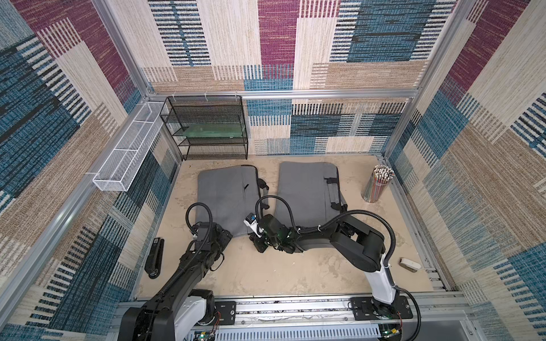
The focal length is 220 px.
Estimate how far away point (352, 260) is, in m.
0.537
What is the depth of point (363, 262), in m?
0.507
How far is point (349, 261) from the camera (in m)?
0.544
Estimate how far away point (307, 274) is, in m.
0.835
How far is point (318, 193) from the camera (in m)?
1.028
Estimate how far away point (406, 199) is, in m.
1.102
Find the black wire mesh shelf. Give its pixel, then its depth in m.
(204, 127), 0.996 m
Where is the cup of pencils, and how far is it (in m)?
(381, 175), 0.900 m
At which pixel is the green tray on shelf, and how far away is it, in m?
(214, 131), 0.951 m
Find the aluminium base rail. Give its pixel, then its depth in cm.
(294, 319), 74.3 cm
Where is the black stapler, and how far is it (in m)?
(157, 248), 0.876 m
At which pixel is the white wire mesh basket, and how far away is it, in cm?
(115, 173), 71.3 cm
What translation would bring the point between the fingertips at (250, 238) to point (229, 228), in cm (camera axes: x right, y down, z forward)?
-9.2, -3.7, 1.7
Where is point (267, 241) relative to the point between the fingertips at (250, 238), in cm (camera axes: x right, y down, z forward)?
7.6, -2.3, -11.9
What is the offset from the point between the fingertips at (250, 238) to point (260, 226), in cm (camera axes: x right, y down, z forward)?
5.5, -8.9, -17.8
